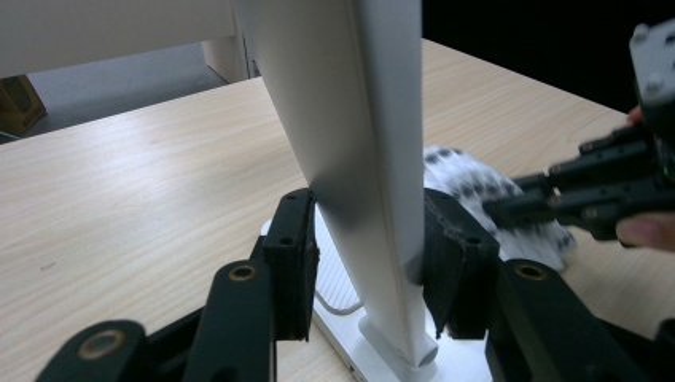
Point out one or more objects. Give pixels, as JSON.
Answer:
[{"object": "slanted white plastic lamp stem", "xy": [358, 159]}]

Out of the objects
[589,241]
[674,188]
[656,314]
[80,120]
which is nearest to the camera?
[674,188]

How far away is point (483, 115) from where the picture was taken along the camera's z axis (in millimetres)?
434

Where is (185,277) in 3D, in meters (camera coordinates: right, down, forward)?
(-0.107, 0.061, 0.243)

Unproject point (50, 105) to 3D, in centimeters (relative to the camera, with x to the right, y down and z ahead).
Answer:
(-141.7, -42.3, 168.9)

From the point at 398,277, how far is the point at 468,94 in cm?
45.2

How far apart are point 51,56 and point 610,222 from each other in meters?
1.649

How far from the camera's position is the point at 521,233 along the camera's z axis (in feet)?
0.744

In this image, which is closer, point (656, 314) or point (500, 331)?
point (500, 331)

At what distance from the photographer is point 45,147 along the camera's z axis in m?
0.353

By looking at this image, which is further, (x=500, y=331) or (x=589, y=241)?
(x=589, y=241)

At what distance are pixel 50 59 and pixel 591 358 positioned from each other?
1.670 meters

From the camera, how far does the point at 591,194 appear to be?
18.4cm

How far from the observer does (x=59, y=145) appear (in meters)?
0.357

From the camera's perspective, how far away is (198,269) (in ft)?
0.817

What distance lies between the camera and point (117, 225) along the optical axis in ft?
0.909

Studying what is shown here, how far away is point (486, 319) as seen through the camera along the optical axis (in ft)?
0.245

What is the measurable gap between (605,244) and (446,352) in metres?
0.184
